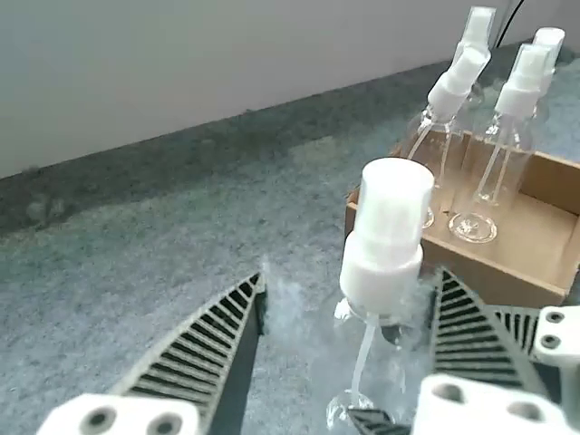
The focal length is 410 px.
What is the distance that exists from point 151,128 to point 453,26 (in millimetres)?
428

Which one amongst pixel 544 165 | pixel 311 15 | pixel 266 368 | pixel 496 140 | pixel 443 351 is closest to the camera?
pixel 443 351

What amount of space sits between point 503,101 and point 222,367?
25.9 cm

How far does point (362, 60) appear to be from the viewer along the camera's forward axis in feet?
1.754

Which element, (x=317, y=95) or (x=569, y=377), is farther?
(x=317, y=95)

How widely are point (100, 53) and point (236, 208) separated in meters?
0.202

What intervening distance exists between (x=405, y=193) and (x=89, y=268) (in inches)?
11.56

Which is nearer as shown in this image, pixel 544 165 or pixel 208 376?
pixel 208 376

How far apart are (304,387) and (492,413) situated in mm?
196

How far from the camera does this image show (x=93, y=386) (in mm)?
254

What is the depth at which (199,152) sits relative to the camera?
44.2 centimetres

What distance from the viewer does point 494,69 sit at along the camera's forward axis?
22.42 inches

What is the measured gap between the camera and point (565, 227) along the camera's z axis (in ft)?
1.123

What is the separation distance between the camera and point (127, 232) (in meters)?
0.354

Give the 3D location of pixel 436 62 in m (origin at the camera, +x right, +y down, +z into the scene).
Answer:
(0.212, -0.224, 0.593)

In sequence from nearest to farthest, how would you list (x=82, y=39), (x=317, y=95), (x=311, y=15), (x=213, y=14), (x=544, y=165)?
1. (x=544, y=165)
2. (x=82, y=39)
3. (x=213, y=14)
4. (x=311, y=15)
5. (x=317, y=95)

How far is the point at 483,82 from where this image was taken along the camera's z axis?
0.542m

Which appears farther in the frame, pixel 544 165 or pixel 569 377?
pixel 544 165

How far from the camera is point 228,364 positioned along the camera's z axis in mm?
93

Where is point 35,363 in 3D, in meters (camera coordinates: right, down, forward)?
(-0.165, 0.096, 0.266)

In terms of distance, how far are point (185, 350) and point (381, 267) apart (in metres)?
0.056

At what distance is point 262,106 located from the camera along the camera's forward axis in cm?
50.8

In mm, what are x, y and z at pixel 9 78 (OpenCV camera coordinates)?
(-257, -127, 373)
